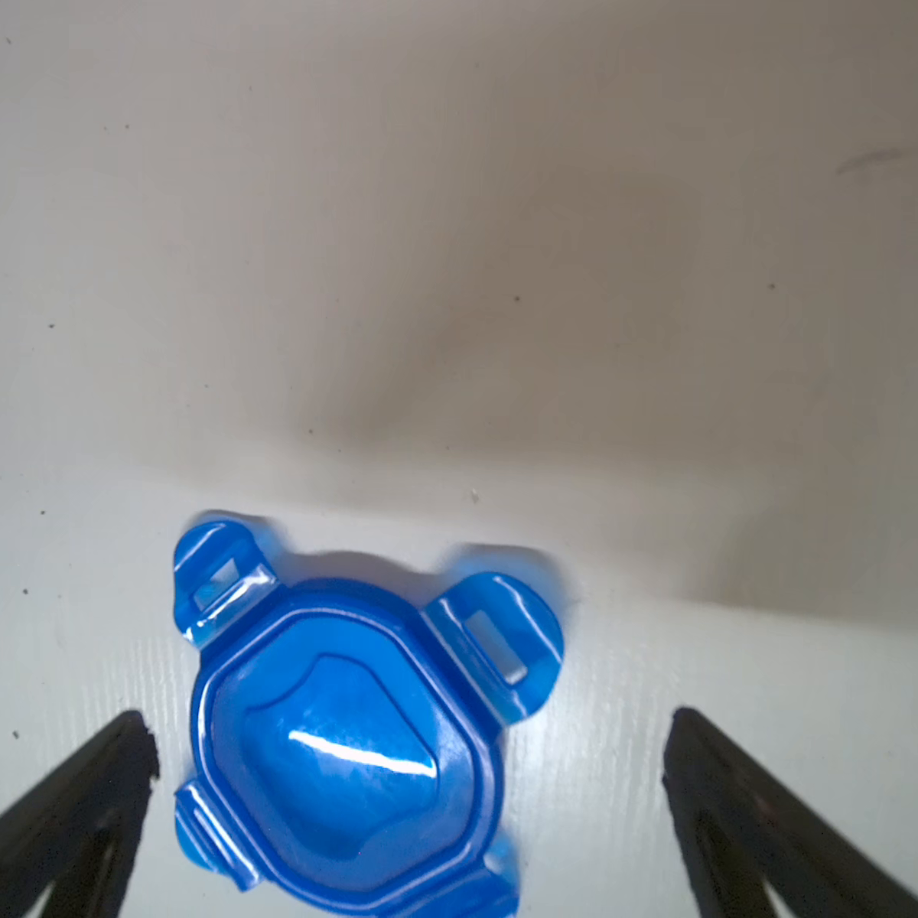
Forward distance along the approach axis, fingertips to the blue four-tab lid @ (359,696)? 3.1 centimetres.
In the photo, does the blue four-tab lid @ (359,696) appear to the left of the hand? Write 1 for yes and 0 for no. 1
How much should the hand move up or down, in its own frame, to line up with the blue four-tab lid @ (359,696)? Down: 2.6 centimetres.
